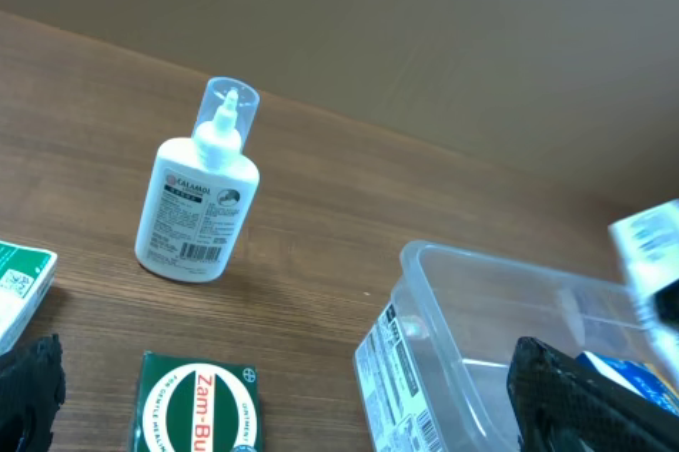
### Suppose a check flags an error unless the small white bottle at [204, 181] sits right of the gripper from the camera's view. Would the check pass?
No

### With the camera held level facing north, which way from centre lies the green Zam-Buk box at [197, 404], east or west?
West

